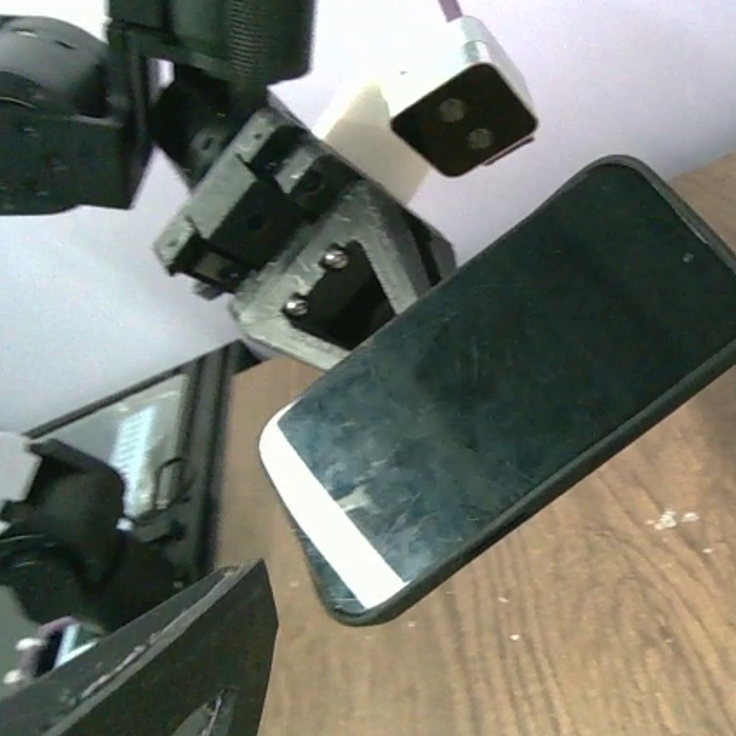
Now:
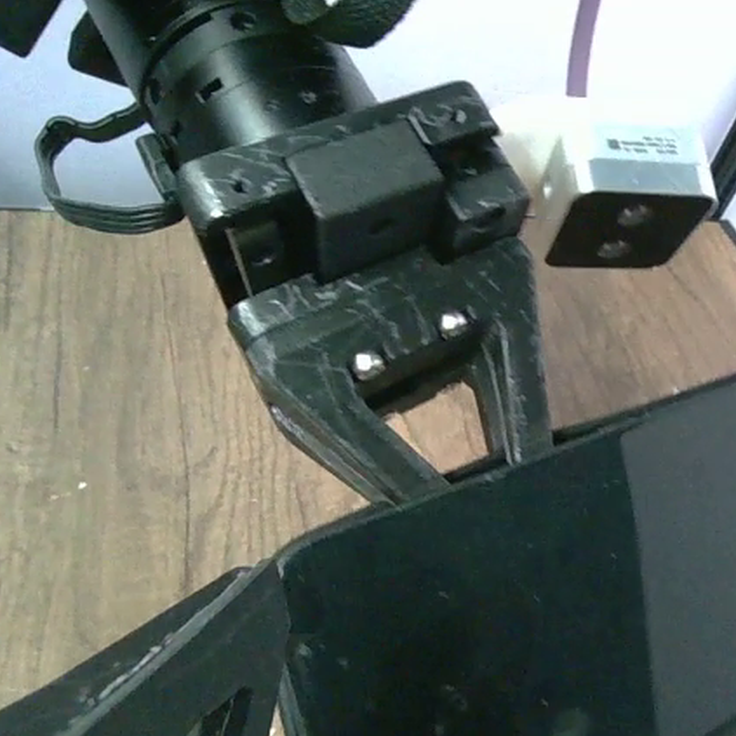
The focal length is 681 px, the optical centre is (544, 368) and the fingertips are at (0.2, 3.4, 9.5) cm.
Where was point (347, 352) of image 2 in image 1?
[282, 304]
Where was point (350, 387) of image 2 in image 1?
[290, 323]
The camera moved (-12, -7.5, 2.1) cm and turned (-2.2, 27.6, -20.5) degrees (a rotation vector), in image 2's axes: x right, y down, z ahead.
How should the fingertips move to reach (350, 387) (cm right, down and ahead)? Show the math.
In image 1: (290, 323)
Lens distortion: small
Corrected for the turn = (290, 323) rotated by (2.2, -27.6, 20.5) degrees = (-150, 80)
Disparity in x = -150 − 350 = -500 px
Pixels from centre = -150 − 544 = -694 px
Depth = (focal length × move right − pixels from centre × move ahead) / disparity = (681 × (-12) − (-694) × 2.1) / (-500) = (-8172 − (-1457.4)) / (-500) = -6714.6 / (-500) = 13.4 cm
Right of the camera = (x − centre x) × depth / focal length = (350 − 544) × 13.4 / 681 = -3.8 cm
Down from the camera = (y − centre y) × depth / focal length = (387 − 368) × 13.4 / 681 = 0.4 cm
Offset = (right, down, depth) − fingertips = (-3.8, 0.4, 13.4) − (0.2, 3.4, 9.5) = (-4.0, -3.0, 3.9) cm
If I closed now, would that point be between the fingertips? no
